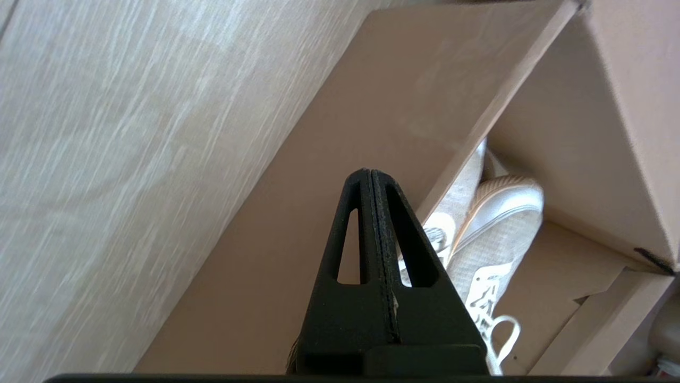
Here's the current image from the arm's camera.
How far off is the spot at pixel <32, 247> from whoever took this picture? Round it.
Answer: About 17 cm.
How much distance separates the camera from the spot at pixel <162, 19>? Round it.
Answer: About 16 cm.
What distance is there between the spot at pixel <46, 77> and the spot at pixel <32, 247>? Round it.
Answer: About 8 cm.
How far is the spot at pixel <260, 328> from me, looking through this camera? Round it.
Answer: About 17 cm.
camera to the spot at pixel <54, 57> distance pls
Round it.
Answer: About 14 cm.
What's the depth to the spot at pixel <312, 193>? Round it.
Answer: About 18 cm.
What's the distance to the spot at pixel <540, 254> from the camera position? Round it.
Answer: About 32 cm.
